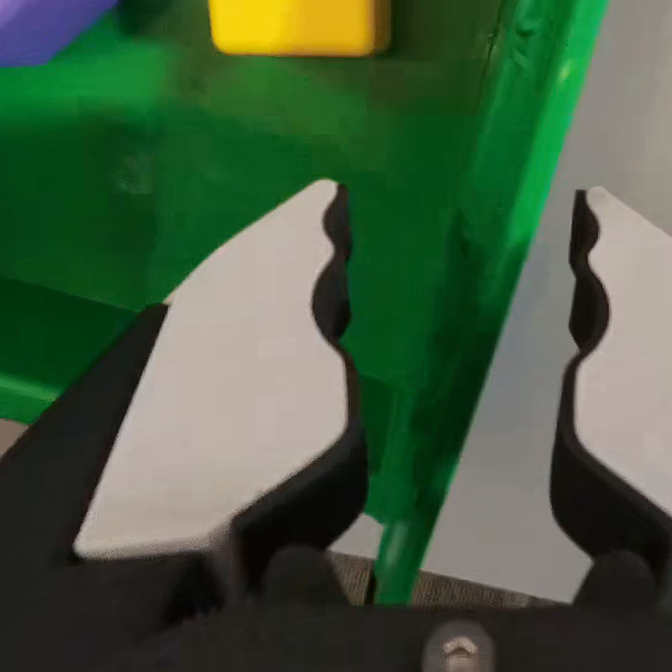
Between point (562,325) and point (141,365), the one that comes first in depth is point (141,365).
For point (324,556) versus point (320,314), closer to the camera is point (324,556).
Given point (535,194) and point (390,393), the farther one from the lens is point (390,393).
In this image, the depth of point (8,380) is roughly 0.217 meters.
